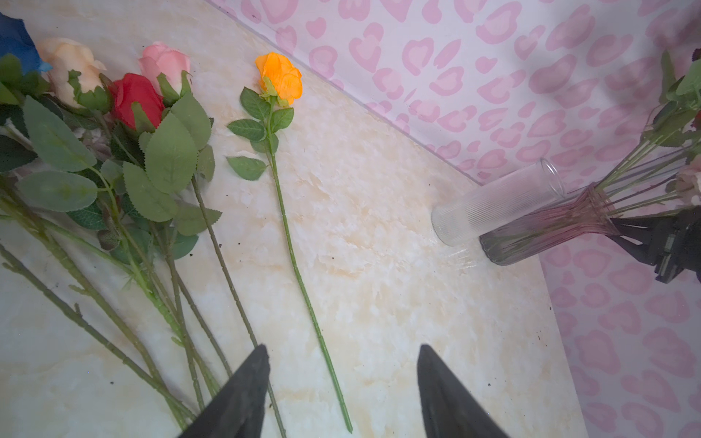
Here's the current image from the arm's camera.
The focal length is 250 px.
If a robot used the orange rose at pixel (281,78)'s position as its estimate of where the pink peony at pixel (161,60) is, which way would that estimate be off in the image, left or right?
right
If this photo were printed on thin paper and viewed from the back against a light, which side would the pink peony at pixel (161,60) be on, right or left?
right
